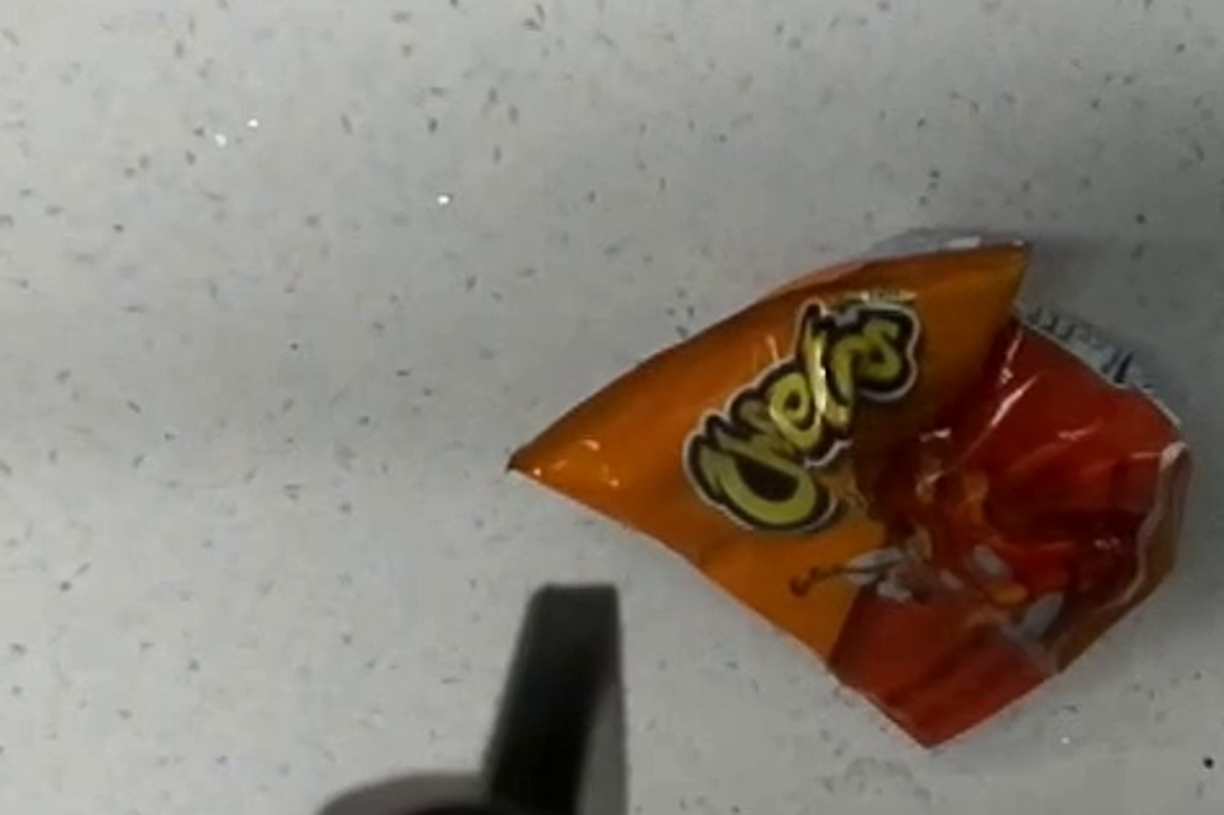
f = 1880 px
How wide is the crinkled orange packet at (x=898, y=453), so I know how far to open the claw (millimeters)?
92 millimeters or so.
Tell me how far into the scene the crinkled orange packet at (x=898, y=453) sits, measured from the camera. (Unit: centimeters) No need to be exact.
38 centimeters or so.
